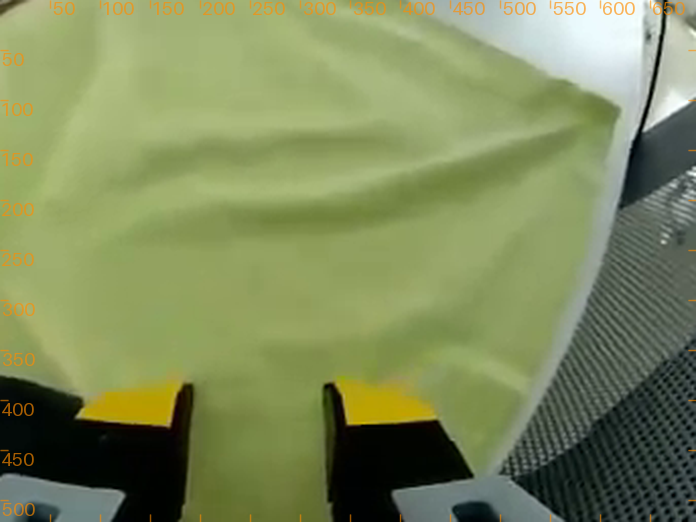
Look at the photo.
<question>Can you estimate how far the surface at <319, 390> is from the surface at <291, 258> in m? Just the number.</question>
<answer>0.047</answer>
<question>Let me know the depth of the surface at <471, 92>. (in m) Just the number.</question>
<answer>0.220</answer>
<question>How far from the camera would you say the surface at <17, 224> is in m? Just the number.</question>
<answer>0.128</answer>
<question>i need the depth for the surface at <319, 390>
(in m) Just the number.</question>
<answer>0.128</answer>
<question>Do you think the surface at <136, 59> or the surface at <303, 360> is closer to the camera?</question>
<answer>surface at <303, 360></answer>
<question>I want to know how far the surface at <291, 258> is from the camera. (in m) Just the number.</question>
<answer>0.149</answer>
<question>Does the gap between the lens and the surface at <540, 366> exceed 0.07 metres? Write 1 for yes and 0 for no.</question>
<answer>1</answer>
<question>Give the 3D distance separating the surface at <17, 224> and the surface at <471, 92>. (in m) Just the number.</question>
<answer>0.231</answer>
